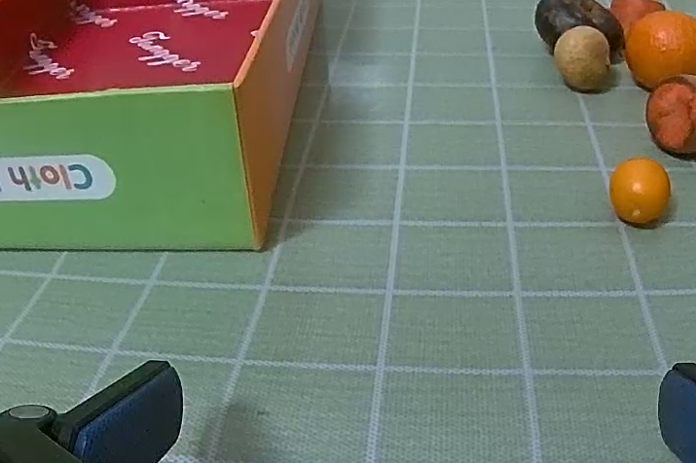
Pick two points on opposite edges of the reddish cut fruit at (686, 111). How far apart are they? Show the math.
Real size ≈ 3.0 cm
Endpoints: (686, 75), (686, 154)
Size in pixels = 154 - 75 = 79 px
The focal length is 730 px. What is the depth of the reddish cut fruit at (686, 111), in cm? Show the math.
Distance from the camera = focal length * real size / size in pixels = 730 * 3.0 / 79 = 27.7 cm
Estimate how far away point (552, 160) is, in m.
0.269
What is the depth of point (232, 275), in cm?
21.6
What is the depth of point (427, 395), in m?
0.176
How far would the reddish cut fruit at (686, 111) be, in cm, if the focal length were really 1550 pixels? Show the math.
Distance from the camera = focal length * real size / size in pixels = 1550 * 3.0 / 79 = 58.9 cm
